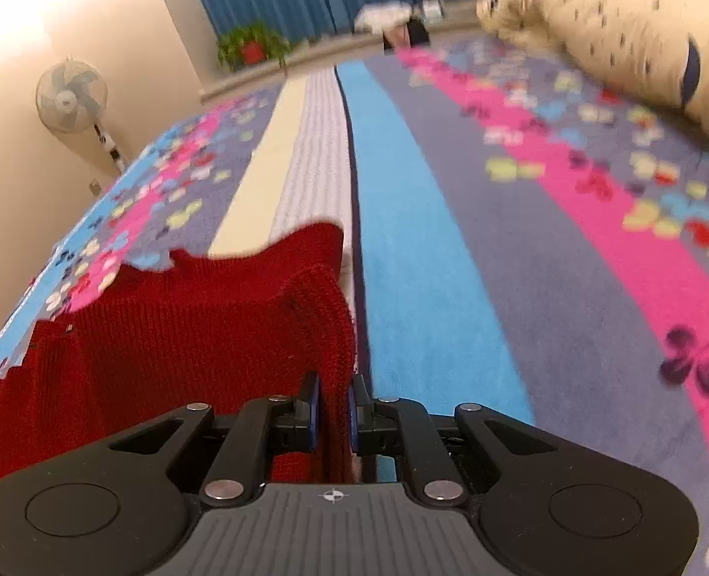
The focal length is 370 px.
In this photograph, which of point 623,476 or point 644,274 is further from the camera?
point 644,274

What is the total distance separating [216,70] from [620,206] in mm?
2339

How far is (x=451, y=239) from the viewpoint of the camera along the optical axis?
35.4 cm

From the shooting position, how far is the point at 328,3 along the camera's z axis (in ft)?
6.264

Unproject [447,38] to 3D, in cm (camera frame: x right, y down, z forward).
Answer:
(49.2, -127.9, 156.4)

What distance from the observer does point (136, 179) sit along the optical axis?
2.990 ft

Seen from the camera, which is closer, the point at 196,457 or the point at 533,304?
the point at 196,457

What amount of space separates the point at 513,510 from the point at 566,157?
1.685 feet

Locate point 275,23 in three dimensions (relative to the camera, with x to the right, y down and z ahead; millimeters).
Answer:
(-496, -1757, 1978)

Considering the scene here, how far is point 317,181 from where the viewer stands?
1.719 feet

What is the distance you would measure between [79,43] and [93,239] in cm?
177.9

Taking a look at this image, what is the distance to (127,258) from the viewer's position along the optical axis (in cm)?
53.8

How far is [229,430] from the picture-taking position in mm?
81

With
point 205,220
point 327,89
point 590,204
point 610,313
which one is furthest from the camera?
point 327,89

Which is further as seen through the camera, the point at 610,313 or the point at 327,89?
the point at 327,89

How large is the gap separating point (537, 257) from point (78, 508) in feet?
1.130

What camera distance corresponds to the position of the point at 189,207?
1.990 ft

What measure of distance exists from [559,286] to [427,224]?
155mm

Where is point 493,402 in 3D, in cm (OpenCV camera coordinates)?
(9.1, 7.3, 22.1)

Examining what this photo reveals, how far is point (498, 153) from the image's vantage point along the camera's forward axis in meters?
0.471

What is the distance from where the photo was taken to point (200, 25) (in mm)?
1781

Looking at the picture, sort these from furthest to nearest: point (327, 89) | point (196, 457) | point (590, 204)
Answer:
point (327, 89) → point (590, 204) → point (196, 457)

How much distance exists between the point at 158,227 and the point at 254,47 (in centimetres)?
174.5
